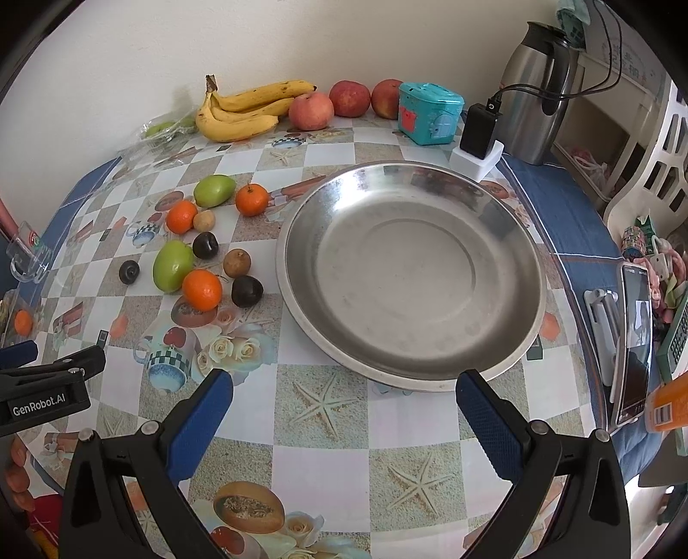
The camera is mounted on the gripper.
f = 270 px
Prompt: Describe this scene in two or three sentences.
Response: A large, round metal dish sits empty on a table with a patterned cover, and various fruits are scattered to its left. More fruit, a small teal container and a metal jug stand along the back. Dark gripper fingers with blue pads reach in from the bottom of the view.

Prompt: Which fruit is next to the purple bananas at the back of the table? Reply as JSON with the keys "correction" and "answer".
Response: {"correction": "The bananas are yellow, not purple.", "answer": "a reddish apple"}

Prompt: distance camera the spot at pixel column 546, row 227
No need to be exact.
Response: around 255 mm

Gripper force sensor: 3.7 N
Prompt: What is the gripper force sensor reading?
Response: 3.7 N

Prompt: Give me the range from the camera to the green fruit near column 173, row 265. No need to be exact.
Response: around 204 mm

Prompt: Would you say the charger near column 478, row 133 is behind the steel jug near column 528, row 122, depth-wise, from the camera's view?
Response: no

Prompt: Judge whether the spot at pixel column 496, row 238 lies more than 100 mm away from the camera.
Response: yes

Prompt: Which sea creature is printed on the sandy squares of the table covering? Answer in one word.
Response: Starfish

